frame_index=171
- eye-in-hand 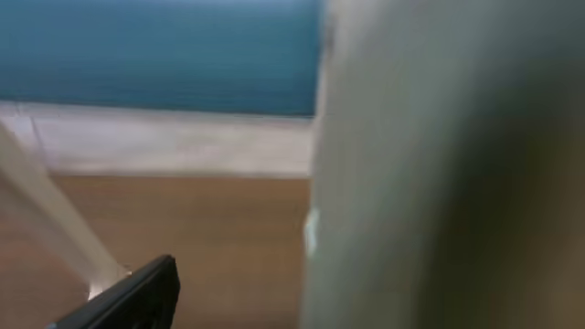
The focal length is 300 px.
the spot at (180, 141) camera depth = 37.3cm
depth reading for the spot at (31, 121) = 34.4cm
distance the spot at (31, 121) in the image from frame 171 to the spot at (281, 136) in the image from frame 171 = 29.1cm
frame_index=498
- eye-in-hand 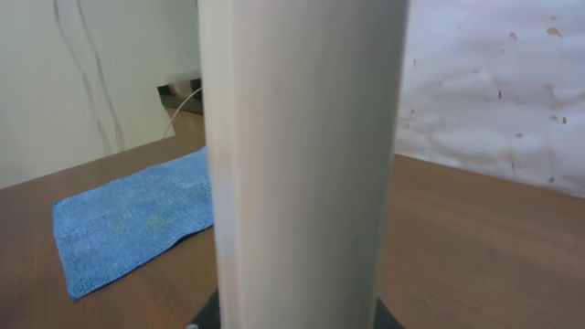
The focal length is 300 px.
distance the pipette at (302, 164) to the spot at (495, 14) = 43.5cm
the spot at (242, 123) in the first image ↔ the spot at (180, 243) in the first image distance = 15.6cm
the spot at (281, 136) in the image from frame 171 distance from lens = 38.3cm
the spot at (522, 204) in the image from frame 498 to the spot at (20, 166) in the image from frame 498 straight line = 167.9cm
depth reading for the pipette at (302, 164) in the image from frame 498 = 4.9cm
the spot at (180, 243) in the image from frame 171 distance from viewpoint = 29.7cm
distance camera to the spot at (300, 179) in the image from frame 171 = 39.7cm
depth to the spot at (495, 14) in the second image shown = 35.8cm
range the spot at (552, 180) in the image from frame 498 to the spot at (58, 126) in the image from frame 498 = 165.2cm
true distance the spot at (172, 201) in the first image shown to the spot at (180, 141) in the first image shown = 7.7cm
